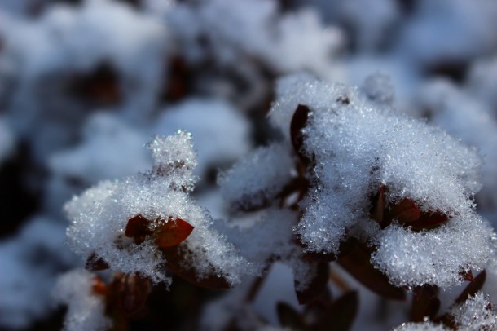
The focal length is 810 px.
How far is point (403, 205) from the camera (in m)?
0.177
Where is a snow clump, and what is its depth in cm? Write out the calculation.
Position in the image: (151, 205)
Endpoints: (70, 201), (249, 265)
Size in pixels = √((249 − 70)² + (265 − 201)²) = 190 px
True size ≈ 4.4 cm
Depth = focal length × true size / size in pixels = 810 × 4.4 / 190 = 18.8 cm
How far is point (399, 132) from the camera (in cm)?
18.5
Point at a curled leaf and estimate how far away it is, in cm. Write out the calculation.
Position in the image: (314, 284)
Endpoints: (301, 304), (328, 264)
Size in pixels = √((328 − 301)² + (304 − 264)²) = 48 px
True size ≈ 1.2 cm
Depth = focal length × true size / size in pixels = 810 × 1.2 / 48 = 20.2 cm
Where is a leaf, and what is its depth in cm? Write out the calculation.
Position in the image: (189, 271)
Endpoints: (160, 250), (228, 288)
Size in pixels = √((228 − 160)² + (288 − 250)²) = 78 px
True size ≈ 1.8 cm
Depth = focal length × true size / size in pixels = 810 × 1.8 / 78 = 18.7 cm
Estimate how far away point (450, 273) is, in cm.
17.3
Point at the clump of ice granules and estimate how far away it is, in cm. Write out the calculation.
Position in the image: (392, 166)
Endpoints: (278, 86), (478, 269)
Size in pixels = √((478 − 278)² + (269 − 86)²) = 271 px
True size ≈ 6.2 cm
Depth = focal length × true size / size in pixels = 810 × 6.2 / 271 = 18.5 cm
